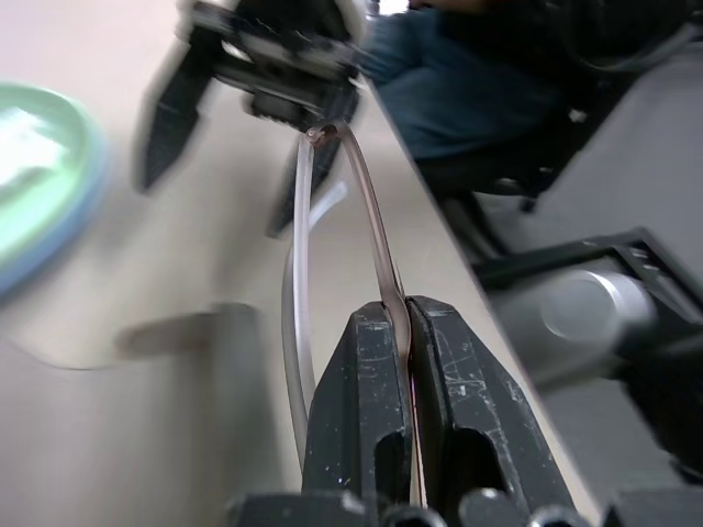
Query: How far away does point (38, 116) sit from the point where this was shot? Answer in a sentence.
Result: The depth of point (38, 116) is 25.5 cm.
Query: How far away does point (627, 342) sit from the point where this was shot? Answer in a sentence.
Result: The depth of point (627, 342) is 34.9 cm.
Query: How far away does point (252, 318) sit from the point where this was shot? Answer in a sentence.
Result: The depth of point (252, 318) is 20.0 cm.
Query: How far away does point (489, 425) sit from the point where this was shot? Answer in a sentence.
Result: The depth of point (489, 425) is 6.0 cm.
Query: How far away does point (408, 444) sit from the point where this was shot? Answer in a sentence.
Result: The depth of point (408, 444) is 6.0 cm.
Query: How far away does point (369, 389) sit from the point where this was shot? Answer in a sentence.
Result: The depth of point (369, 389) is 6.4 cm.
